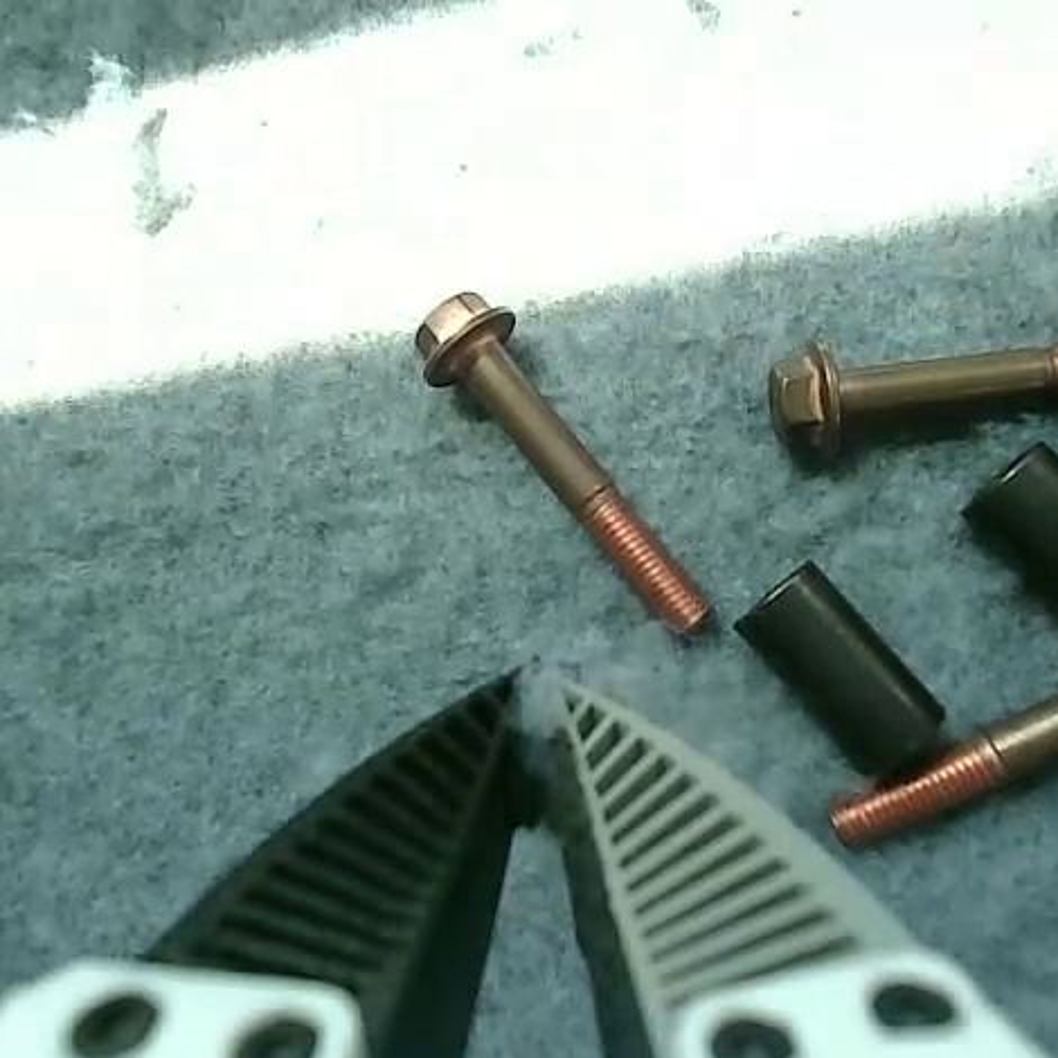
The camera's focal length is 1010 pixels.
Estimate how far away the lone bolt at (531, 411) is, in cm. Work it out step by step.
Actual span ≈ 7.0 cm
Opposite edges: (434, 311), (699, 584)
Span in the image = √((699 - 434)² + (584 - 311)²) = 380 px
Distance from the camera = focal length × actual span / span in the image = 1010 × 7.0 / 380 = 18.6 cm
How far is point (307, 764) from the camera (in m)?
0.194
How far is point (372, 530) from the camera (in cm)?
19.8
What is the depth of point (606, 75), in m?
0.204
